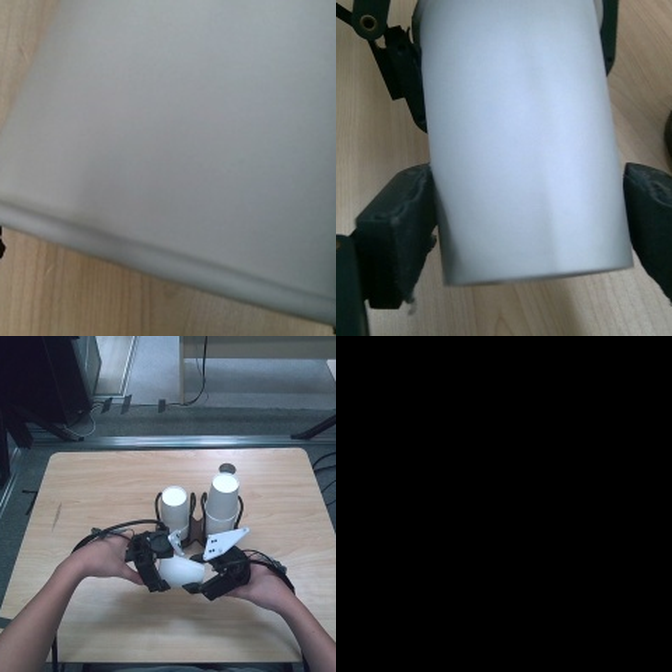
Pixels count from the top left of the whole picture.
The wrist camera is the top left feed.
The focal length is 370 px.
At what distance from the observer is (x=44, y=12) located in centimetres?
15.6

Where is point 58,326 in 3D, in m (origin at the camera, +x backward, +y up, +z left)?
(-0.160, -0.073, 0.050)

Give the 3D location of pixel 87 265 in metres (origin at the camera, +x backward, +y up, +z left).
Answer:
(-0.163, -0.044, 0.037)

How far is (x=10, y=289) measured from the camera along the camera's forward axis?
6.08 inches

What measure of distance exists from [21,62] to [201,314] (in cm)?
14.2

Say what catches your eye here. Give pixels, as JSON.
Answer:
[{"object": "cup", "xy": [177, 116]}]

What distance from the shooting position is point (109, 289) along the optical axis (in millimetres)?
165

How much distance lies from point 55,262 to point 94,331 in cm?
3.7

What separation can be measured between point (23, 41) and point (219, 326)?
0.520ft

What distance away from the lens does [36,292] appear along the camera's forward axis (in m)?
0.157

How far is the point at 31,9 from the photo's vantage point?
0.154 m

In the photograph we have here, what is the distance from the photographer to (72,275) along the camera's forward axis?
0.528 ft

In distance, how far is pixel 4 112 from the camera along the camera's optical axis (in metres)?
0.152

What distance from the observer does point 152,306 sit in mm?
170
